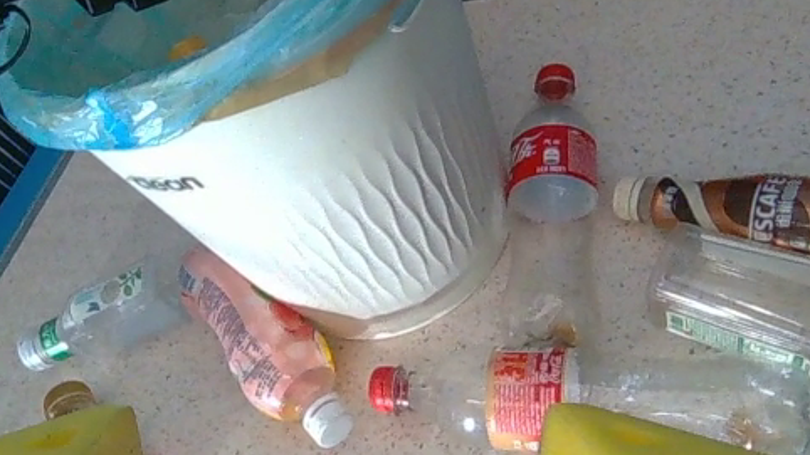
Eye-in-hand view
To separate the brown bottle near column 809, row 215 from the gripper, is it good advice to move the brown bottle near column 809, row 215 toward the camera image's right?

Yes.

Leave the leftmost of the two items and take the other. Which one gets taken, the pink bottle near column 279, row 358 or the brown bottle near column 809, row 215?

The brown bottle.

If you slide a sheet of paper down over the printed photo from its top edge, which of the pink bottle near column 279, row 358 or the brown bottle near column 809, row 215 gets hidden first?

The brown bottle.

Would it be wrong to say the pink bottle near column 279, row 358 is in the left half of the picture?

No.

